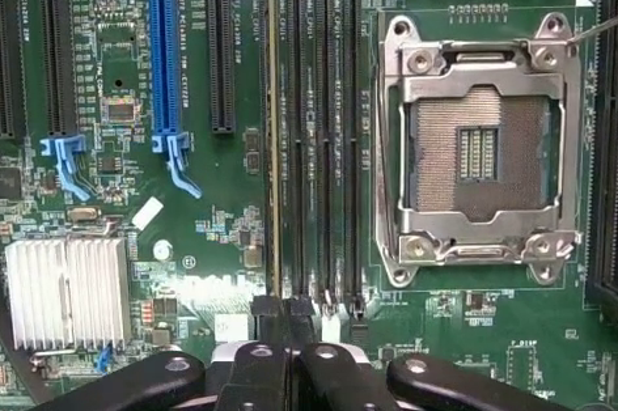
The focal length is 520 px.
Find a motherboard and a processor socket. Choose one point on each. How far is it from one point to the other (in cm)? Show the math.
Motherboard: pixel (291, 70), depth ~ 19.5 cm
Processor socket: pixel (477, 128), depth ~ 19.4 cm
Difference in the image plane ~ 7.4 cm
Depth difference = 19.5 - 19.4 = 0.1 cm
Total distance = sqrt(difference in the image plane**2 + depth difference**2) = sqrt(7.4**2 + 0.1**2) = 7.4 cm
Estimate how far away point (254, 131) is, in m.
0.20
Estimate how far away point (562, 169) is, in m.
0.19
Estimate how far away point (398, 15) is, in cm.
19.3
